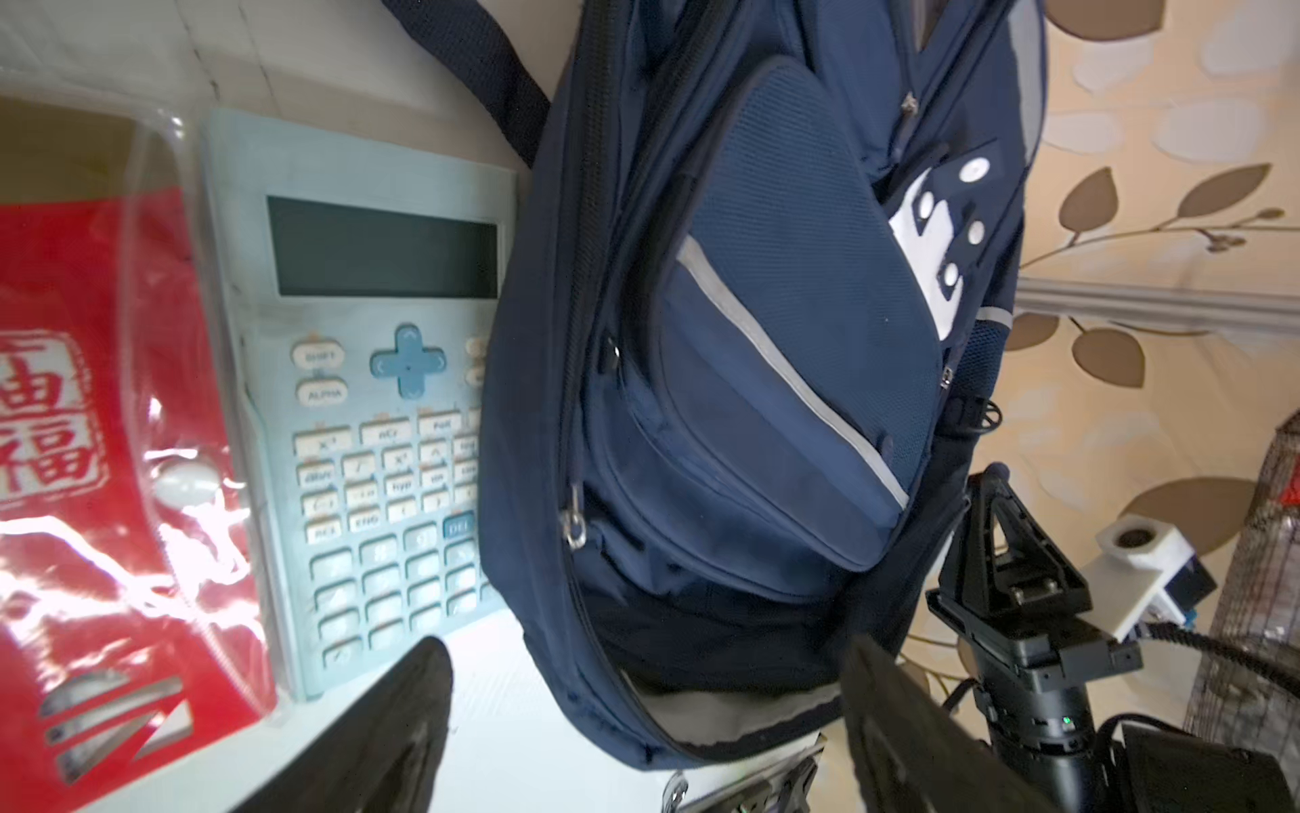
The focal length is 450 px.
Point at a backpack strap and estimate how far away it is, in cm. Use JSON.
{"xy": [453, 29], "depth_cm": 13.7}
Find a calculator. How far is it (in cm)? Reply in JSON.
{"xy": [363, 235], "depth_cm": 12.6}
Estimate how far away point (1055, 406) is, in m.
0.67
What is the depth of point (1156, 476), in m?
0.58
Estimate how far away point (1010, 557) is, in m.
0.32
